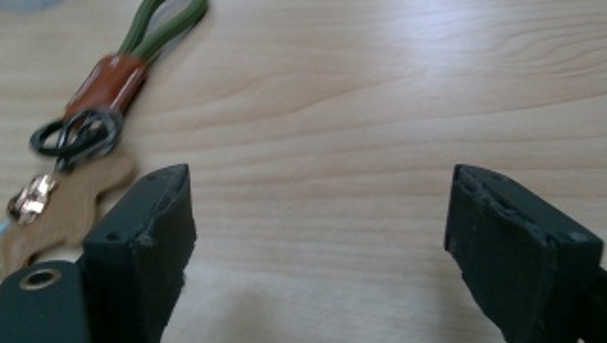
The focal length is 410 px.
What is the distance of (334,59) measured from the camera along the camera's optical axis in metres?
0.172

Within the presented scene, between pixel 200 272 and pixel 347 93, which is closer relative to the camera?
pixel 200 272

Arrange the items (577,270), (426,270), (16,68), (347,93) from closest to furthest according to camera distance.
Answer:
(577,270) → (426,270) → (347,93) → (16,68)

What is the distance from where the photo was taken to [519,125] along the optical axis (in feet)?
0.463

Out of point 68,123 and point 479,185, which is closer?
point 479,185

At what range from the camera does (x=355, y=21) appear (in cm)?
18.5

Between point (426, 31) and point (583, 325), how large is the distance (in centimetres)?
13.7

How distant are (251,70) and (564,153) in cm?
12.0

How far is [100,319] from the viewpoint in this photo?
0.219 ft

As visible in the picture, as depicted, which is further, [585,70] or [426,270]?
[585,70]

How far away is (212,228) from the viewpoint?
5.22 inches

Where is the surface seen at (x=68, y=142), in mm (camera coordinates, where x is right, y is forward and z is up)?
(-89, 151, 11)

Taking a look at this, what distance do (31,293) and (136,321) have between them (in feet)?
0.055

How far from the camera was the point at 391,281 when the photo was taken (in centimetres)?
11.6

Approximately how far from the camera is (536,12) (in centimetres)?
17.3

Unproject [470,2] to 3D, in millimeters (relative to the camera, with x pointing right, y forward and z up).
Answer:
(73, 182, 74)

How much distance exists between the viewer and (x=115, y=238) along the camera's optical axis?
67 mm

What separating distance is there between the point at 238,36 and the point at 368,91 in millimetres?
72

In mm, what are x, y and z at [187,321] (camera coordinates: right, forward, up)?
(-33, 116, -43)

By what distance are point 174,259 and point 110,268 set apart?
19 millimetres

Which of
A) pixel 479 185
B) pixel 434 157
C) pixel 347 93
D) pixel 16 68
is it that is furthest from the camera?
pixel 16 68

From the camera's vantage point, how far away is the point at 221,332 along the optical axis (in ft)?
0.371

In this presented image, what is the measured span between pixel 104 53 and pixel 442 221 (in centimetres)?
17.5
